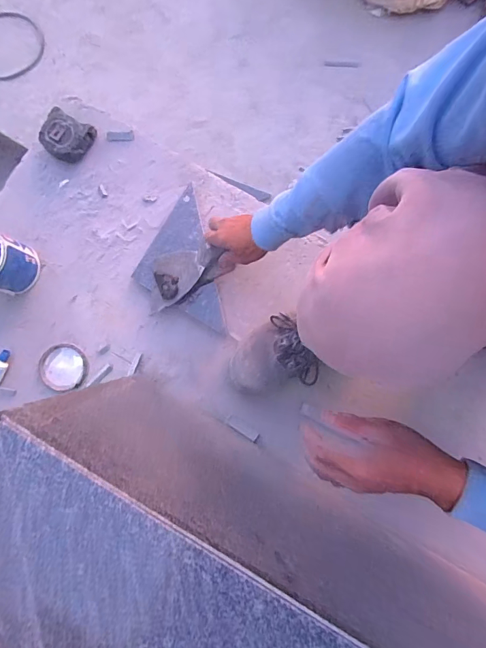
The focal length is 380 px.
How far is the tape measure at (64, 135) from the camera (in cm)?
71.3
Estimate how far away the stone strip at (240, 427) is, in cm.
66.4
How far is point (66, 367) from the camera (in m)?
0.70
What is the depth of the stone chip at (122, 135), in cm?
72.4
